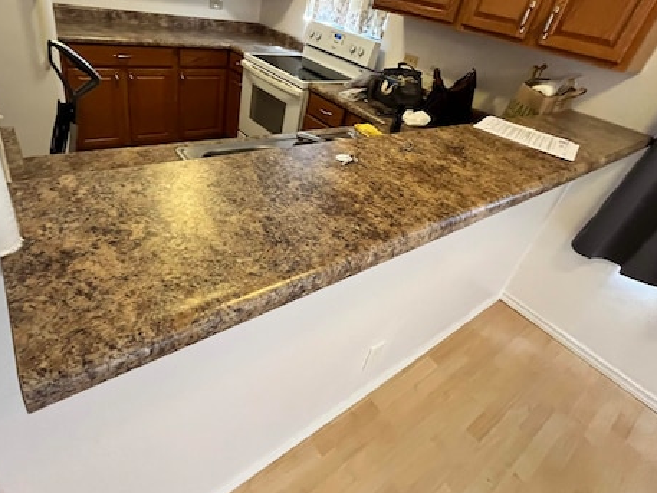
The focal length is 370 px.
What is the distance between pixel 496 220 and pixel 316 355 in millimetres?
884

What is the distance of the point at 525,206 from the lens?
168 centimetres

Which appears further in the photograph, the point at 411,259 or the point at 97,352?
the point at 411,259

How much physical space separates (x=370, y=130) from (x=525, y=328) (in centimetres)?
151

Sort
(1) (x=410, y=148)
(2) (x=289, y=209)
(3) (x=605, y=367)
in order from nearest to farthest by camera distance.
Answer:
(2) (x=289, y=209) → (1) (x=410, y=148) → (3) (x=605, y=367)

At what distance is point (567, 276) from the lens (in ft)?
6.76

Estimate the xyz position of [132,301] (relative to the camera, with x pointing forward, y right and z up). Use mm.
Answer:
(473, -252, -67)

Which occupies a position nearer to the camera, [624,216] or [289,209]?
[289,209]

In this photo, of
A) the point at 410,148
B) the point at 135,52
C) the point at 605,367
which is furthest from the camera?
the point at 135,52

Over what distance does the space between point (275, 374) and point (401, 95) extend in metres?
1.52

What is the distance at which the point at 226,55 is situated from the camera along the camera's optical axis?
9.26 ft

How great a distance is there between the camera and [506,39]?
1.61m

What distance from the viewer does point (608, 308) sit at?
1.97m

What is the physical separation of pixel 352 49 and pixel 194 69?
1.25 metres

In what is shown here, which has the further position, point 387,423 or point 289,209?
point 387,423

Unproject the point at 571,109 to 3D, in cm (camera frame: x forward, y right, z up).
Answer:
(179, 114, 66)

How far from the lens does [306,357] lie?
1.05 metres

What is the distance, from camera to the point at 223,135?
3.21 m

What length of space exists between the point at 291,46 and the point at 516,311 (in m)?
2.71

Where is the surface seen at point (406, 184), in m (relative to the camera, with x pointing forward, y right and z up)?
(0.87, 0.18, 0.15)

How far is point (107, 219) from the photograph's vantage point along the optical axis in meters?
0.58

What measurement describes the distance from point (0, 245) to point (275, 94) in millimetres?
2211

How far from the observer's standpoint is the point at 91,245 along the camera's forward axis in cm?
53
